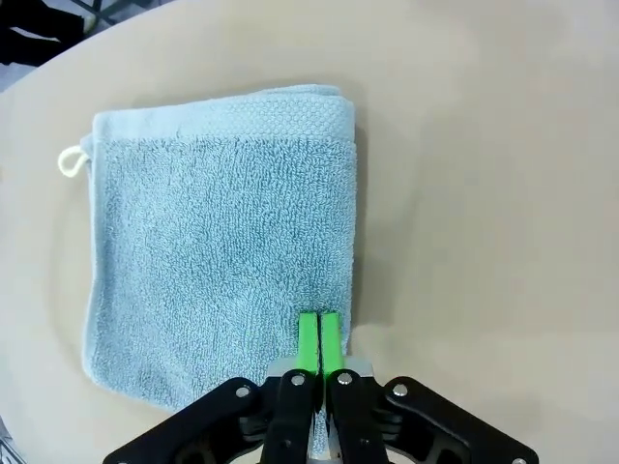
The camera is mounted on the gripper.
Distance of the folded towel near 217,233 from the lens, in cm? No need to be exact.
~16cm
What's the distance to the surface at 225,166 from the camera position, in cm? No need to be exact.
~15cm
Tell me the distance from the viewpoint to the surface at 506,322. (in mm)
~142mm
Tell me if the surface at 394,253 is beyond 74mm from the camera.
yep
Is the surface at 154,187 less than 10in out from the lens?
yep
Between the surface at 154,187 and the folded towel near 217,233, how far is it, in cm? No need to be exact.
~4cm
